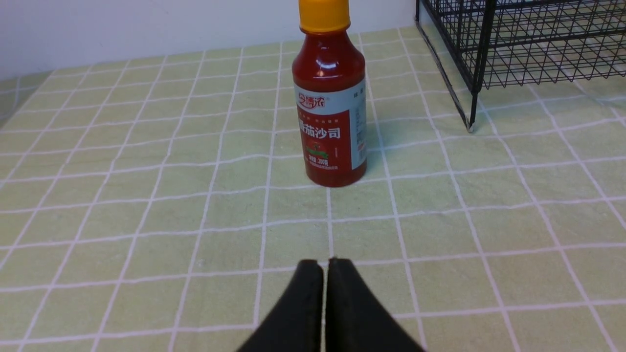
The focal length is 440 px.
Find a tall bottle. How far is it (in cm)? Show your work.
Position in the image: (329, 62)
Endpoints: (295, 94), (366, 91)
Apparent size = sqrt((366 - 295)**2 + (94 - 91)**2) = 71 px
Real size ~ 4.9 cm
Distance = focal length * real size / apparent size = 440 * 4.9 / 71 = 30.4 cm
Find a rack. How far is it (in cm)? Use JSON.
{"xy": [520, 42], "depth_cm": 47.5}
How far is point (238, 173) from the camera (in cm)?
37.3
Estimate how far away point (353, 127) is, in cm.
31.5
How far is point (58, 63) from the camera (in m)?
0.57
